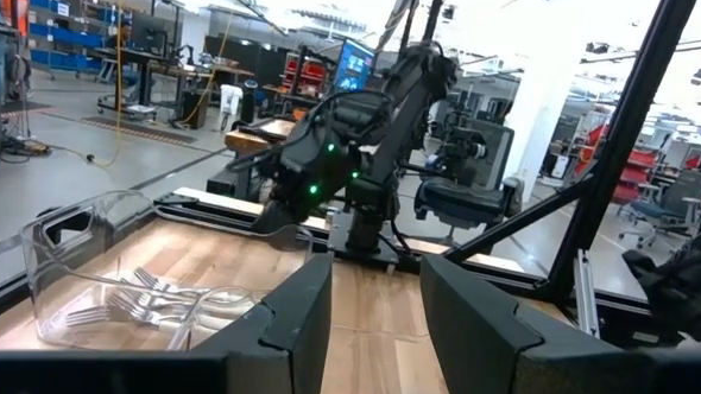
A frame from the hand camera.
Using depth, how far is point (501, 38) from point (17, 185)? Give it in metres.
Around 5.04 metres.
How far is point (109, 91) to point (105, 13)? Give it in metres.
Around 1.03 metres.
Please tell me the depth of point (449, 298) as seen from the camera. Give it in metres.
Around 0.08 metres.
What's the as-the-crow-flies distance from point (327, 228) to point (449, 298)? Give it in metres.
Around 0.68 metres.
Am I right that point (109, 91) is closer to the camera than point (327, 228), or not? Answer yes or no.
No.
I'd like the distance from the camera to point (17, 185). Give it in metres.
Around 2.63 metres.
